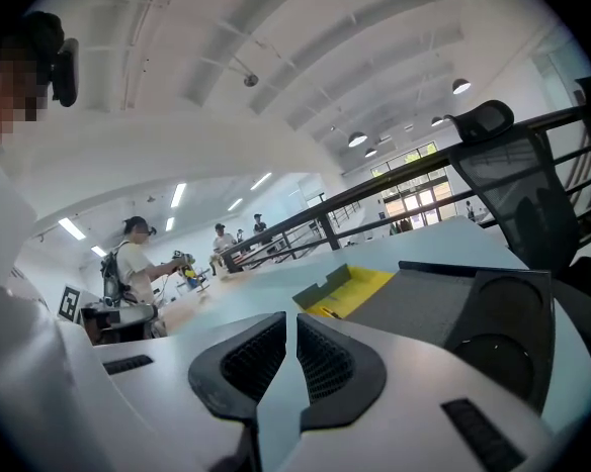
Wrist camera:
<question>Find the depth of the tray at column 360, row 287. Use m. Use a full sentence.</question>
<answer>Along the camera's viewing axis, the tray at column 360, row 287 is 0.375 m out.</answer>
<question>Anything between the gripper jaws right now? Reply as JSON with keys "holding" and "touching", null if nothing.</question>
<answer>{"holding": null, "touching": null}</answer>
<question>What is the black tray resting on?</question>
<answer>The light blue tabletop</answer>
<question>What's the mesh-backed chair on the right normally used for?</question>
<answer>It's normally used for sitting on, typically at a desk or table.</answer>
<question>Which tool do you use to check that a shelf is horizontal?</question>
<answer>A spirit level</answer>
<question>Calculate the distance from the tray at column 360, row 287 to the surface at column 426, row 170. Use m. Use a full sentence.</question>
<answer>The direct distance between the tray at column 360, row 287 and the surface at column 426, row 170 works out to 0.649 m.</answer>
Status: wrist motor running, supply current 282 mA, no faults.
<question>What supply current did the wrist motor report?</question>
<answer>The wrist motor reported a supply current of 282 mA.</answer>
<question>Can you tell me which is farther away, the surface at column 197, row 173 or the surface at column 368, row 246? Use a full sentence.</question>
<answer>Of the surface at column 197, row 173 and the surface at column 368, row 246, the more distant from the viewpoint is the surface at column 197, row 173.</answer>
